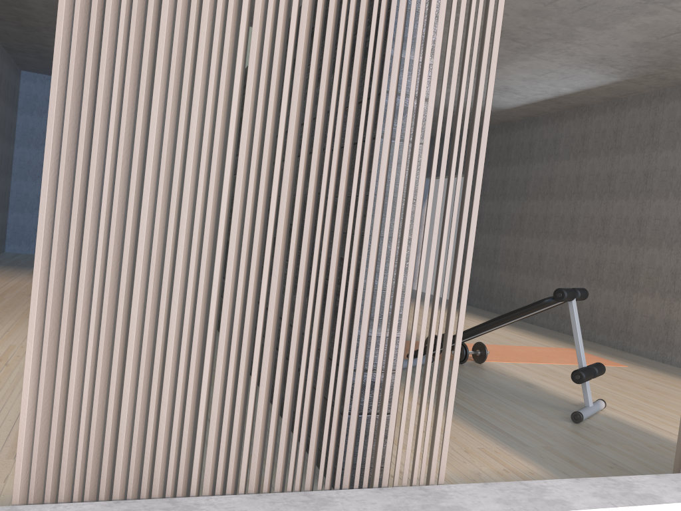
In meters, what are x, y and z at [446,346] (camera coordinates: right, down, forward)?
(0.30, 0.26, 1.66)

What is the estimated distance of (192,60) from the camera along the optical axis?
4.50ft

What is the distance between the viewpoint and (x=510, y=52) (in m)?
5.53

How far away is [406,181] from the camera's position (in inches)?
84.0

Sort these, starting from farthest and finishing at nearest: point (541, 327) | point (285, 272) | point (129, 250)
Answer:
point (541, 327)
point (285, 272)
point (129, 250)

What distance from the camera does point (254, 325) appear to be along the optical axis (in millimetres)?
1505

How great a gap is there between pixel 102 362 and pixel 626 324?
6.11 meters

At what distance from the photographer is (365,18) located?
1515 mm

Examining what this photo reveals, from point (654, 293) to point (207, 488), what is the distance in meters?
5.73

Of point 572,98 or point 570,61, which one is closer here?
point 570,61

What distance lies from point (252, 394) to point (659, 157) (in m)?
5.94

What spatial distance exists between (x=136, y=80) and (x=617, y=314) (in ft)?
20.4

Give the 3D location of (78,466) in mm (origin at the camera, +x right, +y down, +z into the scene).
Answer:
(-598, 481, 1349)

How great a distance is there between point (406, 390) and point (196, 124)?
2.92ft

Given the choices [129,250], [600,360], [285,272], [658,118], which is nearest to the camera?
[129,250]

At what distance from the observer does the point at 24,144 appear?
29.6 ft

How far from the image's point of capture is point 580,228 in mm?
7026

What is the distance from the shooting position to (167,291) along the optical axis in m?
1.38

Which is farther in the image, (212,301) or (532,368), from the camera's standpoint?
(532,368)

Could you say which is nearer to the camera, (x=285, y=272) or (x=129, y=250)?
(x=129, y=250)

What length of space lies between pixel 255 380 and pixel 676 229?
5620 mm

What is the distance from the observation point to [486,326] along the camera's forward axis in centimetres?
380

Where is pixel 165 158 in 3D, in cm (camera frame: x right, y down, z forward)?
(-40, -22, 136)
